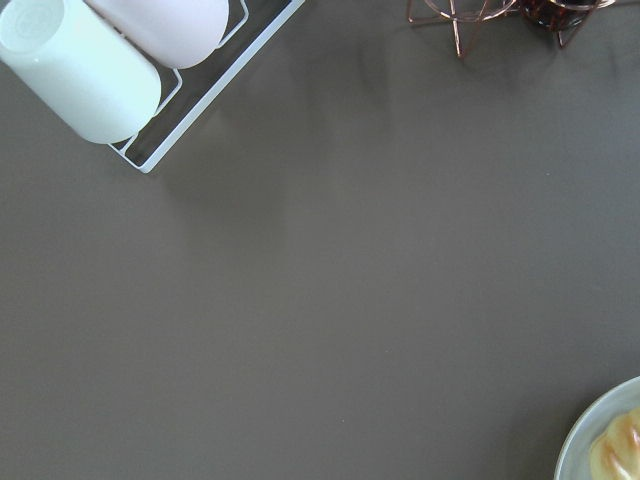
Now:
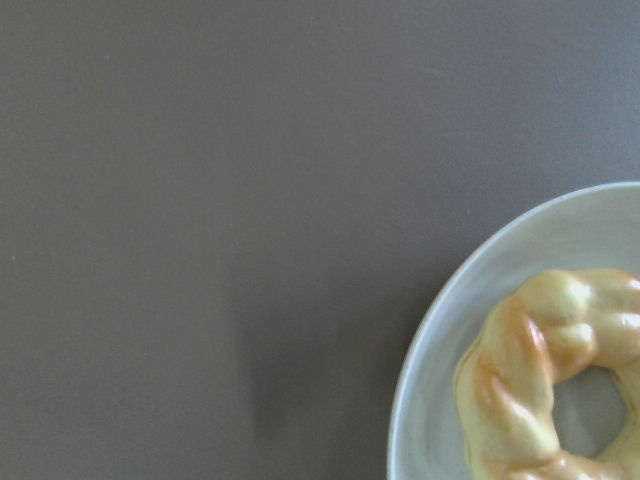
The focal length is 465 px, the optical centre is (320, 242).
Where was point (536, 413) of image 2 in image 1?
[631, 475]
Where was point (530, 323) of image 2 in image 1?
[633, 431]
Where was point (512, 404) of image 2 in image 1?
[619, 468]
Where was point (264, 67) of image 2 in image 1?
[506, 275]
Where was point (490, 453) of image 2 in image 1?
out of view
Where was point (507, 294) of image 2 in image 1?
[623, 412]
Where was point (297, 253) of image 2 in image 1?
[513, 370]
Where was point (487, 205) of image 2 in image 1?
[618, 362]
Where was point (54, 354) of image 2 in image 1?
[396, 397]
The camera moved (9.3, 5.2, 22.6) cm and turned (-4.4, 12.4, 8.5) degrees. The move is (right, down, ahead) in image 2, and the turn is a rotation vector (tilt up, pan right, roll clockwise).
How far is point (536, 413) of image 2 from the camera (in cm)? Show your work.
Same point in image 1: (631, 475)
Lens distortion: small
Corrected for the turn = (631, 475) rotated by (4.4, -12.4, -8.5) degrees = (519, 375)
Shift in y = 375 - 413 = -38 px
Pixels from centre = 375 - 242 = 133 px
Depth = (focal length * move down - pixels from centre * move ahead) / shift = (465 * 5.2 - 133 * 22.6) / (-38) = (2418 - 3005.8) / (-38) = -587.8 / (-38) = 15.5 cm
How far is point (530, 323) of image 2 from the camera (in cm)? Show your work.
Same point in image 1: (633, 431)
Lens distortion: small
Corrected for the turn = (633, 431) rotated by (4.4, -12.4, -8.5) degrees = (517, 338)
Shift in y = 338 - 323 = 15 px
Pixels from centre = 338 - 242 = 96 px
Depth = (focal length * move down - pixels from centre * move ahead) / shift = (465 * 5.2 - 96 * 22.6) / 15 = (2418 - 2169.6) / 15 = 248.4 / 15 = 16.6 cm
